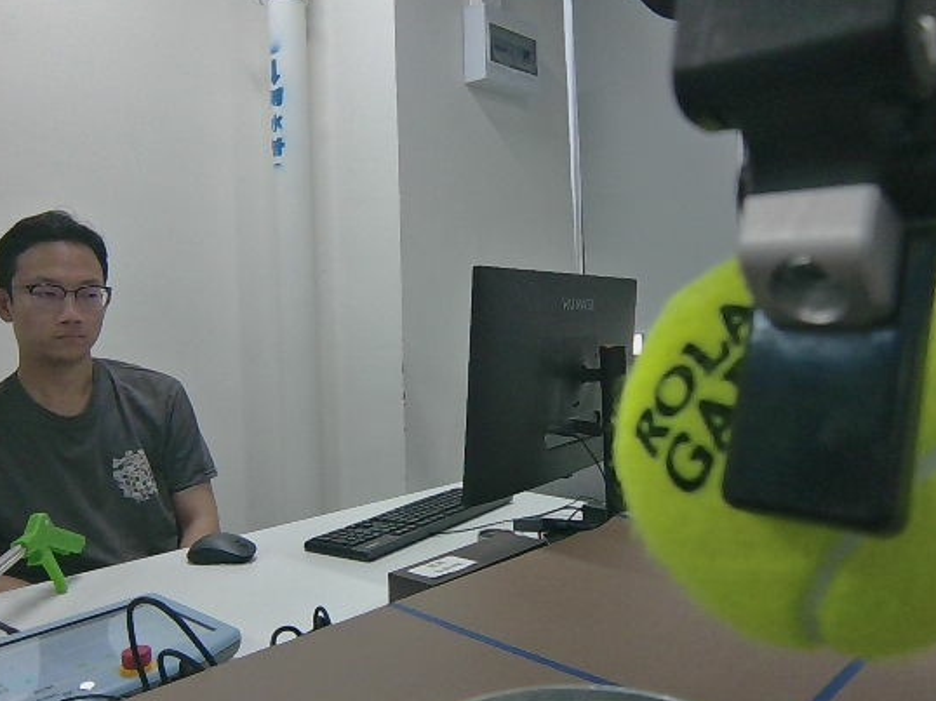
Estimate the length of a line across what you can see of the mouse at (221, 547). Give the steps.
True span ≈ 9.9 cm
Opposite edges: (188, 549), (254, 546)
Apparent span = √((254 - 188)² + (549 - 546)²) = 66 px
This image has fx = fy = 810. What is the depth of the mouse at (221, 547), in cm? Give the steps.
Distance from the camera = focal length × true span / apparent span = 810 × 9.9 / 66 = 121.5 cm
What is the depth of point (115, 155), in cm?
238.6
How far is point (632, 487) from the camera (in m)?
0.120
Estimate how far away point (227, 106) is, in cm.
263.5
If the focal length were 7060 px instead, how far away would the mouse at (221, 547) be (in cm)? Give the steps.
Distance from the camera = focal length × true span / apparent span = 7060 × 9.9 / 66 = 1059.0 cm
